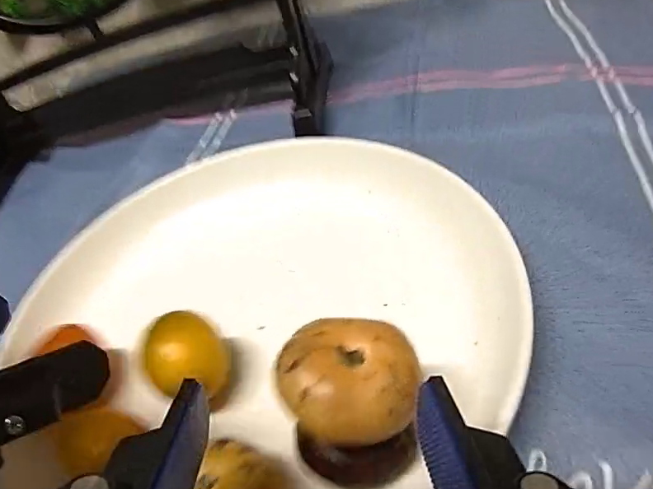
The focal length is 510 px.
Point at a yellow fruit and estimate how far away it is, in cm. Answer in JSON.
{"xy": [181, 346], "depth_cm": 19.1}
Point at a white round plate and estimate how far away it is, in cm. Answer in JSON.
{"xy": [282, 235], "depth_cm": 27.8}
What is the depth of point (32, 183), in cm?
44.1
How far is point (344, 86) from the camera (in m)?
0.394
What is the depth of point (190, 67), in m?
0.399
